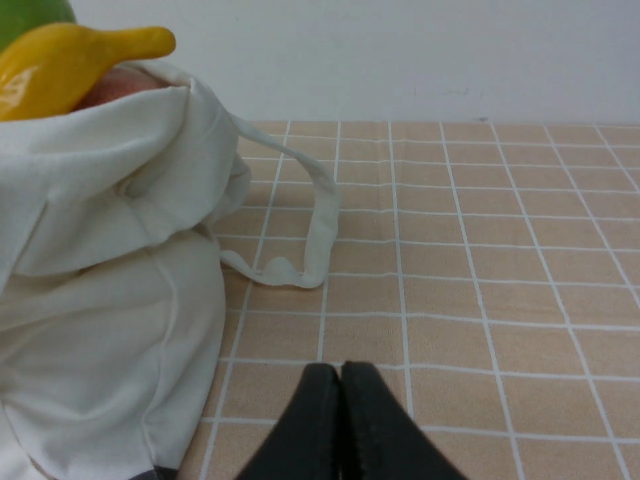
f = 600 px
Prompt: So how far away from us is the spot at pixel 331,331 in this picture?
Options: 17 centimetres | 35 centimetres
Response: 35 centimetres

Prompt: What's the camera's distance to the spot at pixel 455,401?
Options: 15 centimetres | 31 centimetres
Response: 31 centimetres

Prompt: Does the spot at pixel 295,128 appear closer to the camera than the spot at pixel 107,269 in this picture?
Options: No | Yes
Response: No

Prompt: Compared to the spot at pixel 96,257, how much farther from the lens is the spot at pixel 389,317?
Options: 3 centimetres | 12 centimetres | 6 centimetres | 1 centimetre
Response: 12 centimetres

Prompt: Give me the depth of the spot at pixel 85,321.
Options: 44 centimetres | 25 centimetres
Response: 25 centimetres

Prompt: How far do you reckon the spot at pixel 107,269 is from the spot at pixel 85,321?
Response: 2 centimetres

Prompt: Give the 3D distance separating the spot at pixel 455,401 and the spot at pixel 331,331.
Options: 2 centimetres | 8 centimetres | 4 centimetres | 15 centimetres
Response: 8 centimetres

